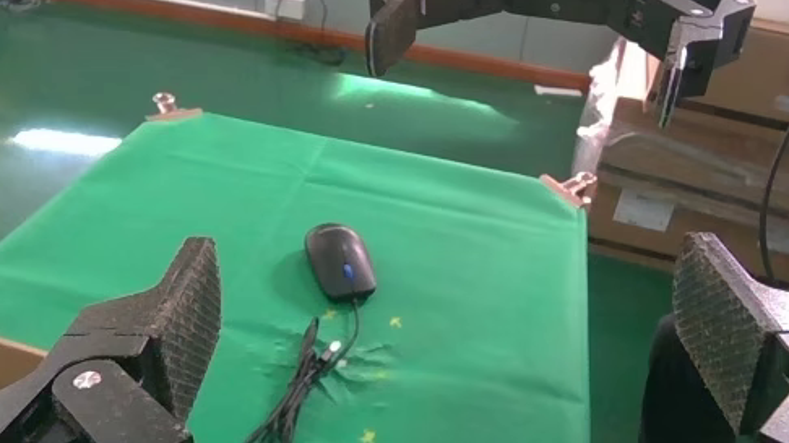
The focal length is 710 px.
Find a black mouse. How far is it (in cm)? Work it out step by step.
Location: (341, 260)
Endpoints: (313, 274), (367, 254)
Apparent size = sqrt((367 - 313)^2 + (274 - 254)^2) = 58 px
Actual size ≈ 5.5 cm
Distance = focal length * actual size / apparent size = 710 * 5.5 / 58 = 67.3 cm
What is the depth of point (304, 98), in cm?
272.0
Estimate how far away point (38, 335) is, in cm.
60.5
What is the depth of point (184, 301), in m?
0.13
